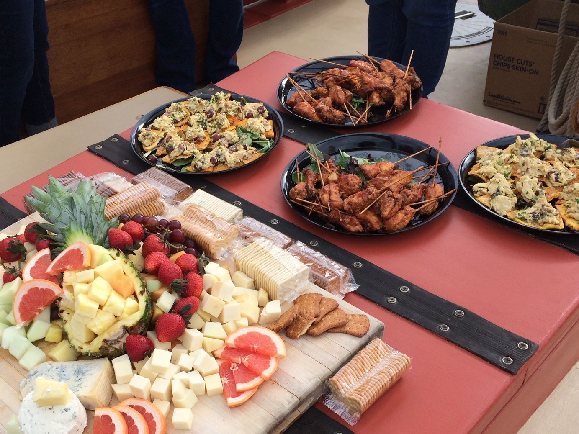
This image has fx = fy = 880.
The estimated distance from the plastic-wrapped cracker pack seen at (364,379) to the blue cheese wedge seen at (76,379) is 0.4 meters.
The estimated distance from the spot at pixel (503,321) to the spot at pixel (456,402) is 0.2 meters.
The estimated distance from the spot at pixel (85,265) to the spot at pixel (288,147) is 0.7 meters.
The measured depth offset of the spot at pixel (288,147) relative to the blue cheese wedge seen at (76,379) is 0.6 meters.
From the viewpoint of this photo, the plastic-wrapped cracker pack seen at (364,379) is 1.2 meters away.
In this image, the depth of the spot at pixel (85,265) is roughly 1.2 meters.
